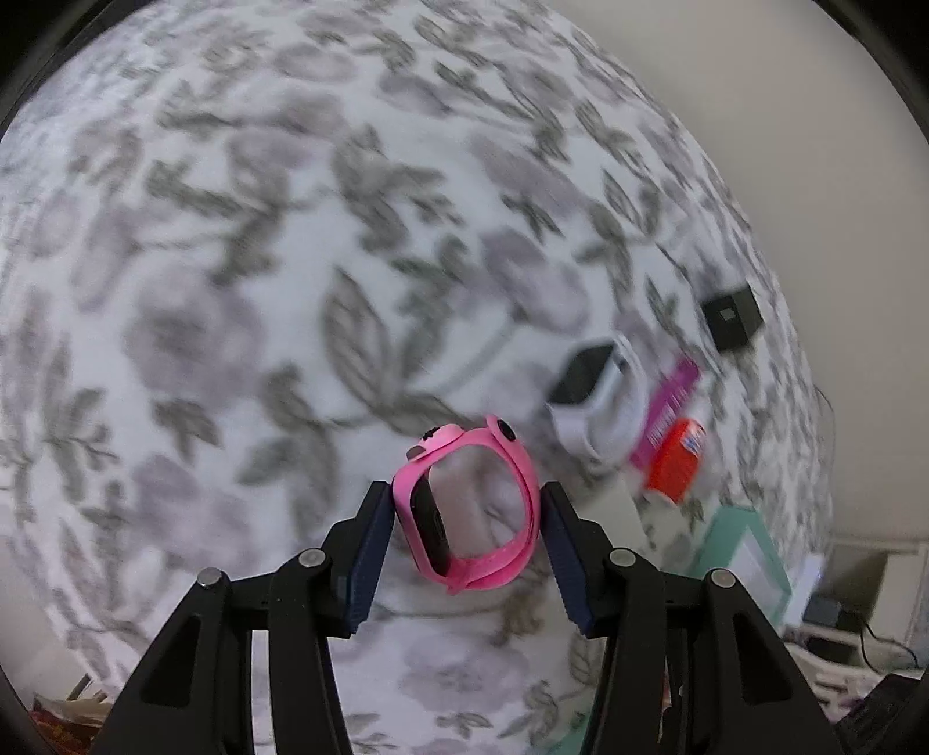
If the black box at pixel (733, 318) stays put, which way does the pink watch at pixel (417, 512) go to reach it, right or left?

right

The direction from the black box at pixel (733, 318) to the pink watch at pixel (417, 512) in the image: down or up?

down

Is the width of the pink watch at pixel (417, 512) small enough for fingers that open to 0.02 m?

No.

Seen from the camera, does the black box at pixel (733, 318) appear closer or farther than the pink watch at pixel (417, 512)?

farther

